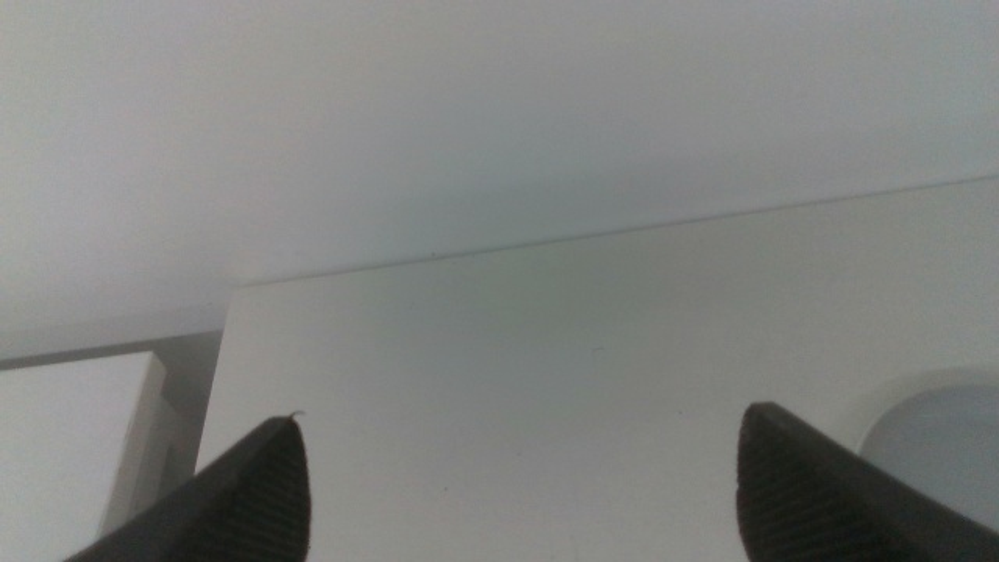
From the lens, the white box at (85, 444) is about 530 mm away.
